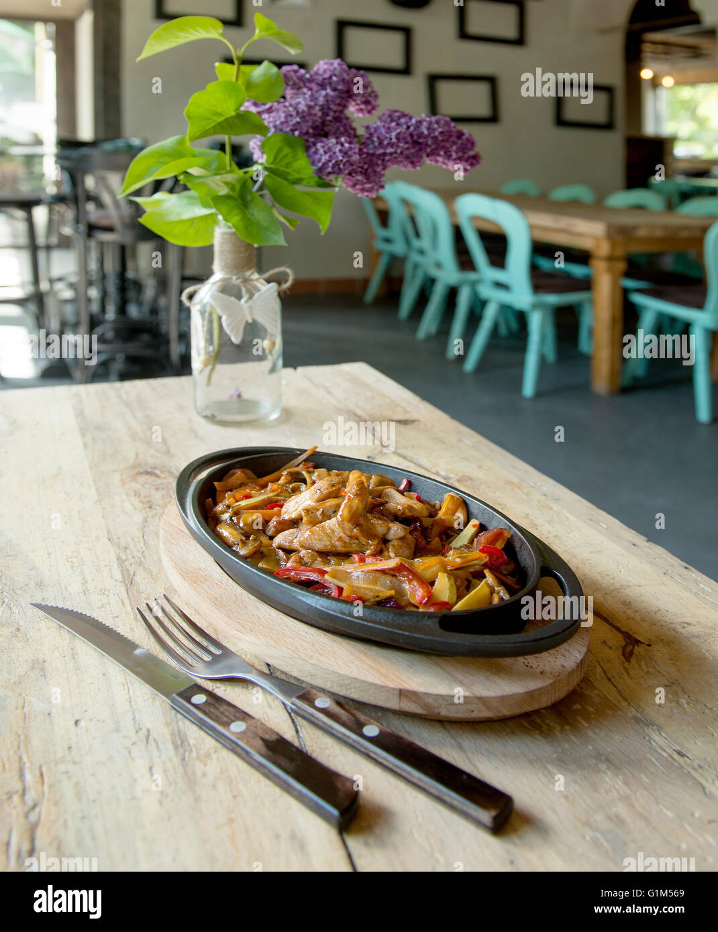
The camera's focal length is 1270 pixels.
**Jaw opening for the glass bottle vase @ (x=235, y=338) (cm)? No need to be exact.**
7

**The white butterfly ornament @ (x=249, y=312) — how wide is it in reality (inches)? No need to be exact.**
2

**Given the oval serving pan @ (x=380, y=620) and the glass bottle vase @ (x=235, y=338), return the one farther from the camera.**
glass bottle vase

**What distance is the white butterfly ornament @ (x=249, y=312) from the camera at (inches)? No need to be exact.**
41

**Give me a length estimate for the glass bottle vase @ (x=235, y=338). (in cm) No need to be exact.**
16

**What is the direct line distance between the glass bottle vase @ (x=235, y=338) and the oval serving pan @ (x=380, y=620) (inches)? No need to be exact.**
17

